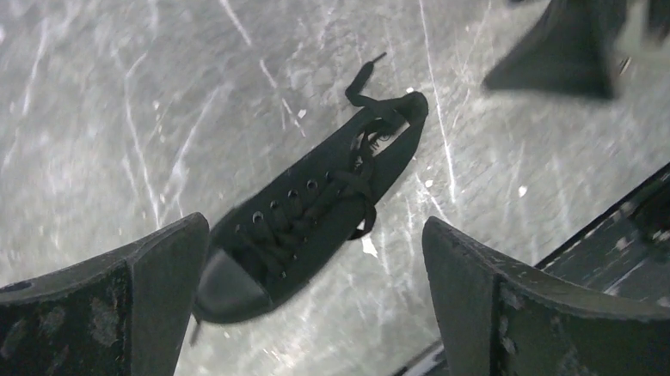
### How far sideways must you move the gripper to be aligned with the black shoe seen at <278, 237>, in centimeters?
That's 3.4 cm to the left.

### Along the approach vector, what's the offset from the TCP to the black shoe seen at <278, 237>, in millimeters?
About 64 mm.

